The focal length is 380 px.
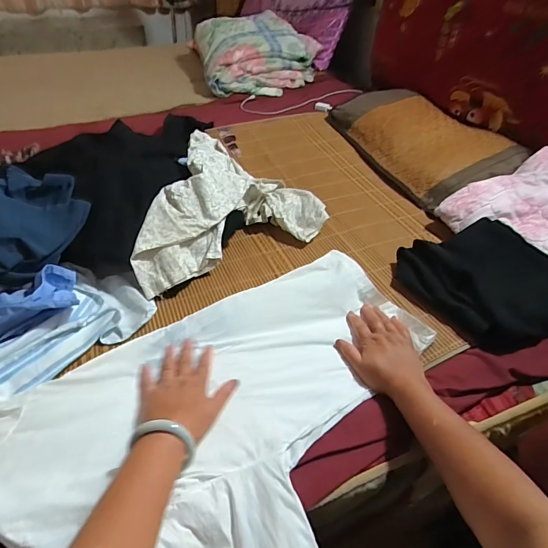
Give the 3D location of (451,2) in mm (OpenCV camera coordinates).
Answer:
(500, -763, 1075)

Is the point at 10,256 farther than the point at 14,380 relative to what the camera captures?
Yes

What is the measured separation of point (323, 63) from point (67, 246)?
4.646ft

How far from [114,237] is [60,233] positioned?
84mm

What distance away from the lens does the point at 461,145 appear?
1.015 m

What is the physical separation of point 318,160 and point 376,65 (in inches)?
25.88

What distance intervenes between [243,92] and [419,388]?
1.288 m

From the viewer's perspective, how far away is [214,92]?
141.0 centimetres

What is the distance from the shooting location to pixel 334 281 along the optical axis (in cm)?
69.4

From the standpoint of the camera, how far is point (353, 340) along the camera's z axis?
0.623 m

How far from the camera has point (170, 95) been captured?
1455mm

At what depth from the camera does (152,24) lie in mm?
2372

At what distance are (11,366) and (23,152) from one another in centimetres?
73.5

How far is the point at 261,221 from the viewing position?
835mm

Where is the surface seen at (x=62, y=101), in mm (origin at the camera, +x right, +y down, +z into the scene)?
(-781, -636, 1408)

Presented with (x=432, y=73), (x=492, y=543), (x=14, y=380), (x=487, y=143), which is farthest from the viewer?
(x=432, y=73)

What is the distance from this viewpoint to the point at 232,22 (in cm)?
150.7

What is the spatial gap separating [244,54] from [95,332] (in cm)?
119.8

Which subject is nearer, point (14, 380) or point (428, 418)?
point (428, 418)

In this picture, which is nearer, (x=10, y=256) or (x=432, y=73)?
(x=10, y=256)

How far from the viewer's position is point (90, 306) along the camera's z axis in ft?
2.048

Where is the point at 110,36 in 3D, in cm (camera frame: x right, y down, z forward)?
(-97.4, -141.9, 227.8)

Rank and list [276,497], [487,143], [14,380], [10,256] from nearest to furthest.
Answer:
1. [276,497]
2. [14,380]
3. [10,256]
4. [487,143]
